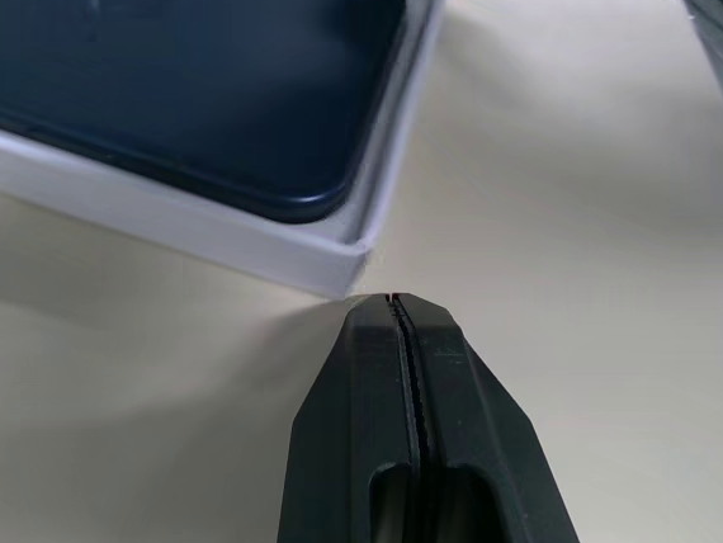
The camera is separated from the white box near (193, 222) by 9.3 cm.
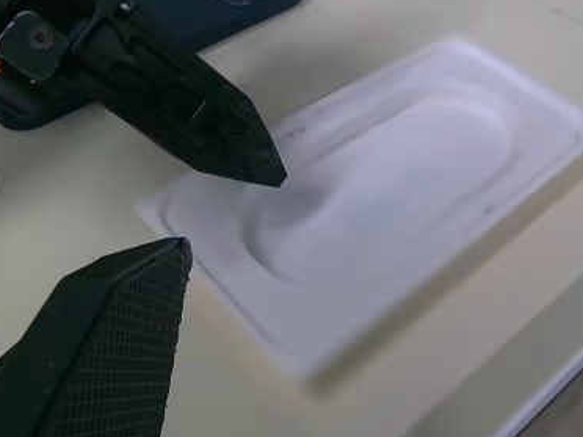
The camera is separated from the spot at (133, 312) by 8.0 cm.
